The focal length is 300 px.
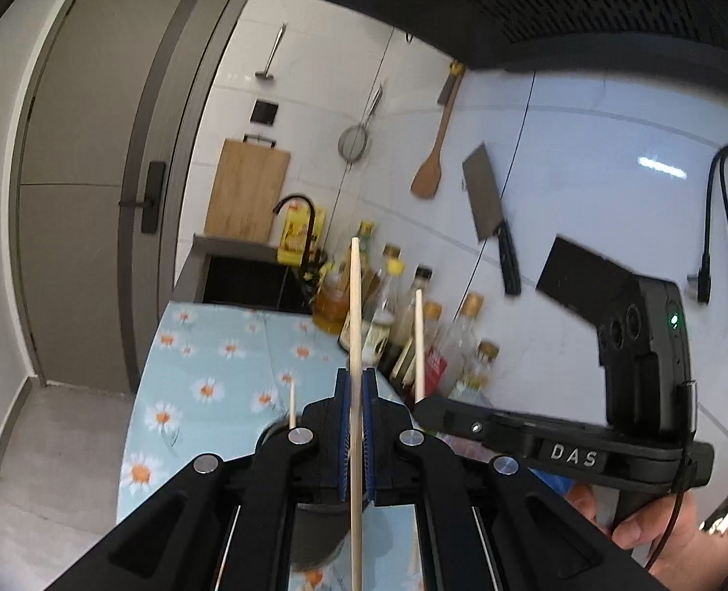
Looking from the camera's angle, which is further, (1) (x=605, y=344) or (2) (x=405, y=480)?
(1) (x=605, y=344)

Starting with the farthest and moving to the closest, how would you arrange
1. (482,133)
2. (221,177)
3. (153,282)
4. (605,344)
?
(153,282)
(221,177)
(482,133)
(605,344)

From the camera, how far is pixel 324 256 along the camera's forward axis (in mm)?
1182

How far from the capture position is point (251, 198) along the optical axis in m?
1.04

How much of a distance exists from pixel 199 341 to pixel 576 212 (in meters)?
0.71

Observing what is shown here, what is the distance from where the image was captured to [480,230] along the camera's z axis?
1.704 feet

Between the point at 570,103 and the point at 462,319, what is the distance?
1.392 ft

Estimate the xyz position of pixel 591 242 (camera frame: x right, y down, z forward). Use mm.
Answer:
(313, -74, 329)

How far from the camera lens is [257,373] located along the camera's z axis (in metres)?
0.53

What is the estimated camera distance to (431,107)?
26.73 inches

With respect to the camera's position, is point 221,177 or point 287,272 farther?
point 287,272

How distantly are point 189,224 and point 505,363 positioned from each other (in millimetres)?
1125

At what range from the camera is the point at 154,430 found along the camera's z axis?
323 millimetres

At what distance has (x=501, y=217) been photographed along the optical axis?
45.9 centimetres

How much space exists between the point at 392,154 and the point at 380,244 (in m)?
0.28

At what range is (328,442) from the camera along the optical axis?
7.9cm

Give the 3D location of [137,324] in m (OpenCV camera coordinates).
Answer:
(-1.007, 0.121, 1.077)
